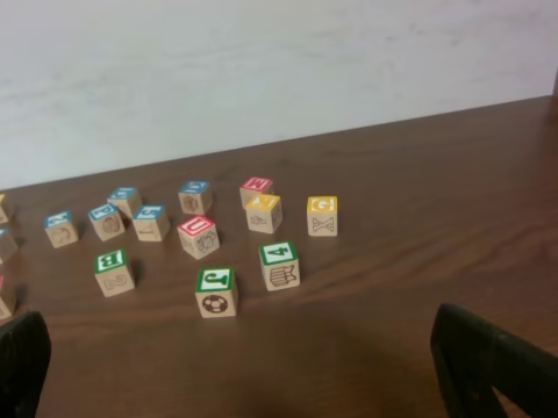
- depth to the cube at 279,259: 32.3 centimetres
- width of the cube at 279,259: 3.2 centimetres
